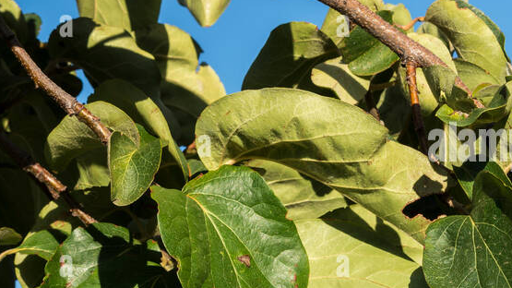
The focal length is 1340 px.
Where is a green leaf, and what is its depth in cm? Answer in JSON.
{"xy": [318, 146], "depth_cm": 62.7}
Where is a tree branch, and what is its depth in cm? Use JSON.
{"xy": [333, 2], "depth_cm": 66.8}
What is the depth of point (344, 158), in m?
0.624
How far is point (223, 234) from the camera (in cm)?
56.9
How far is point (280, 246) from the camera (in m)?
0.569
